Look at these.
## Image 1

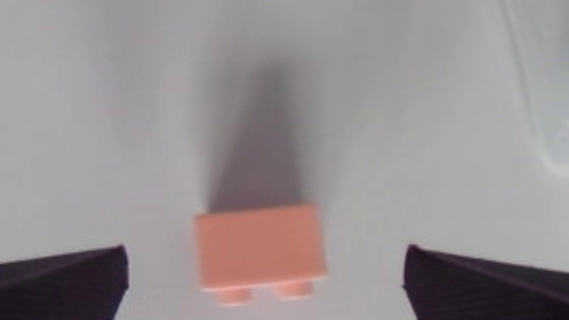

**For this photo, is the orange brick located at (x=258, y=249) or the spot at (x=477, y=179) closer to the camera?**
The orange brick located at (x=258, y=249).

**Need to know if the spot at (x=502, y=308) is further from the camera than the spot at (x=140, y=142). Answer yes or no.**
No.

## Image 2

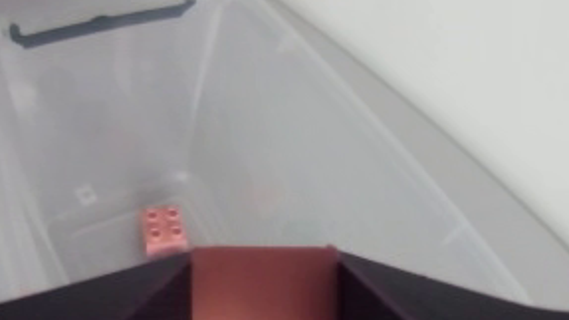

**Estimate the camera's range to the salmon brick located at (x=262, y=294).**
101 millimeters.

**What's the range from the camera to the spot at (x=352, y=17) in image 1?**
159 millimeters.

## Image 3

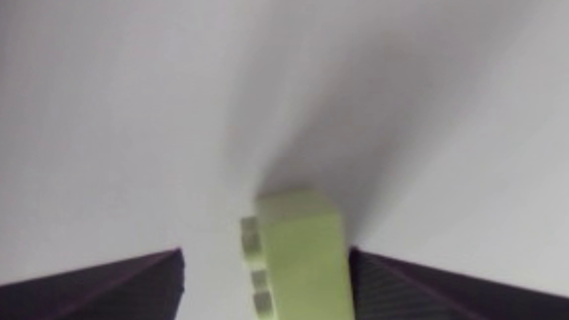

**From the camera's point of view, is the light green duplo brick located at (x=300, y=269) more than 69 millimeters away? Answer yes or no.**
Yes.

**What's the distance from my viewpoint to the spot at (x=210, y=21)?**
124 millimeters.

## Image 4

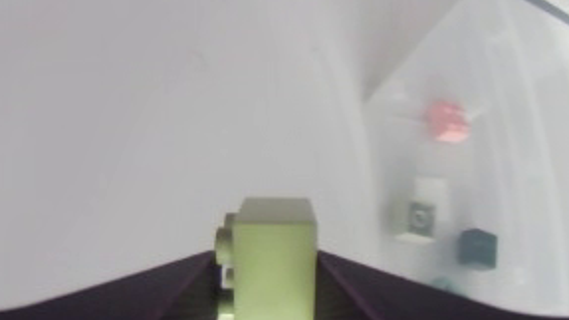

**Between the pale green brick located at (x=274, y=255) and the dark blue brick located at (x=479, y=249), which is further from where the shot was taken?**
The dark blue brick.

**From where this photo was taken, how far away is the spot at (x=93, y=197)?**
275 millimeters.

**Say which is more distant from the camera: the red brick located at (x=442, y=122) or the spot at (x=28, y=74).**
The red brick located at (x=442, y=122).

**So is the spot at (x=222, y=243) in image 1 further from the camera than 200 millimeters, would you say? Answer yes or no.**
No.

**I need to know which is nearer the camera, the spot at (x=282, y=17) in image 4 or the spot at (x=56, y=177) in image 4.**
The spot at (x=56, y=177) in image 4.

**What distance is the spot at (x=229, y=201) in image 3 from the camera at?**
130 millimeters.

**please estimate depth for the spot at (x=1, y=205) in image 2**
145 millimeters.

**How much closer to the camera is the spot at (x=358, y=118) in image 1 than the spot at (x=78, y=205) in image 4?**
117 millimeters.

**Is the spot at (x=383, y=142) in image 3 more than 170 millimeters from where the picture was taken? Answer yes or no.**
No.

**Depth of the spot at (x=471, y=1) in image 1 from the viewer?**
165 millimeters.

